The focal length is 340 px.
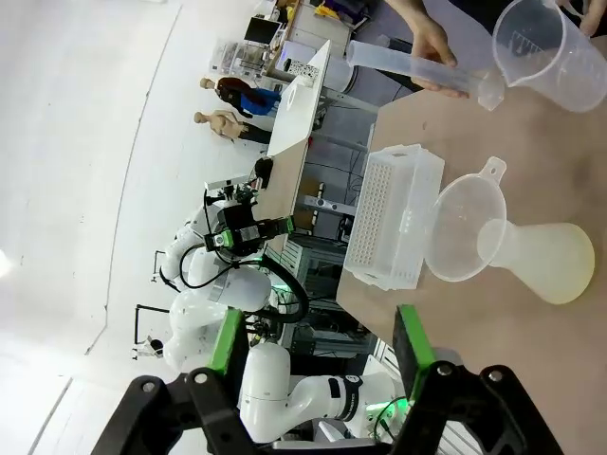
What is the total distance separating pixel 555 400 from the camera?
316 millimetres

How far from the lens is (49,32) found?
3012mm

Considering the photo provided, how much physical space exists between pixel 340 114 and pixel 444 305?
3295 millimetres

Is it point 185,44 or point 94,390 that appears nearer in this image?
point 94,390

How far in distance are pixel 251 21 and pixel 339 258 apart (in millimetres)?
3154

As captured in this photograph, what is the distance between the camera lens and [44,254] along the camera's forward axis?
10.999ft

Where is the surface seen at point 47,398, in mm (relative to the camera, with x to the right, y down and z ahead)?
(-2335, 1515, 2212)

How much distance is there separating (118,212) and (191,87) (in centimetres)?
174.9

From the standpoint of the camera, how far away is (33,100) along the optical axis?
3.084m

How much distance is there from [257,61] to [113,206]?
2.521m

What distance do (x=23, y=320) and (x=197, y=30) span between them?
4296mm

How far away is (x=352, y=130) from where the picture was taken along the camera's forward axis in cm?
321.4

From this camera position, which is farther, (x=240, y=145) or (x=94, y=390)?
(x=240, y=145)

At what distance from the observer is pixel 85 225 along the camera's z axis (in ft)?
11.514

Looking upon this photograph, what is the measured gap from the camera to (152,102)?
366.1 centimetres

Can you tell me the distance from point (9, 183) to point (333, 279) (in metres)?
4.035

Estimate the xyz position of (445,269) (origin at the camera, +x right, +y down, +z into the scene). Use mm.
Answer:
(134, 37, 311)

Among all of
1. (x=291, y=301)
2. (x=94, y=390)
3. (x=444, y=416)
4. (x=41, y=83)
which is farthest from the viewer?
(x=41, y=83)

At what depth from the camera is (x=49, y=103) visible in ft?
10.425

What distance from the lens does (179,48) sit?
3673 mm

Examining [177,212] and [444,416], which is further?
[177,212]

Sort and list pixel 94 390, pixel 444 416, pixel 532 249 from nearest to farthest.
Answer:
1. pixel 444 416
2. pixel 532 249
3. pixel 94 390

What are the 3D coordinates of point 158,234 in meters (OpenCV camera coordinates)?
(-1.738, 0.036, 3.828)
